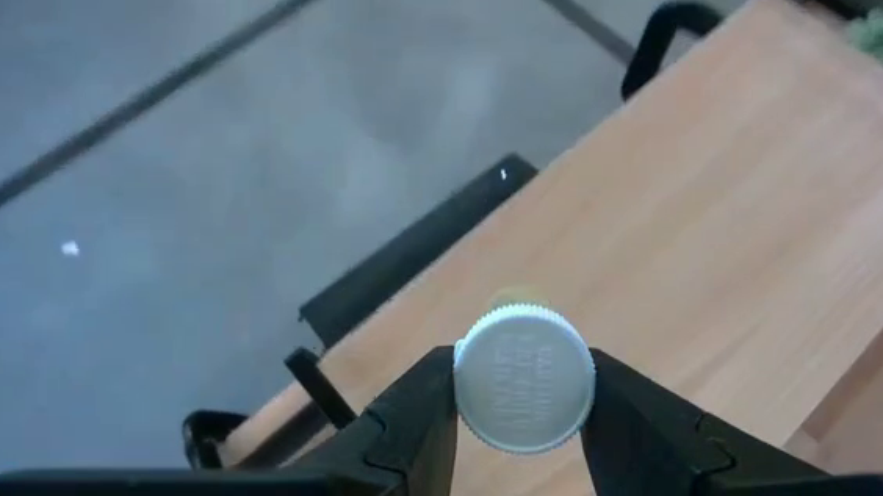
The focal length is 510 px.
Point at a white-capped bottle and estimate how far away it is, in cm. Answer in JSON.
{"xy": [523, 377], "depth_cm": 9.1}
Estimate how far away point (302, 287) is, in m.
1.341
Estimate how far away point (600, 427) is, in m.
0.090
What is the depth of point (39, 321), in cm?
131.2
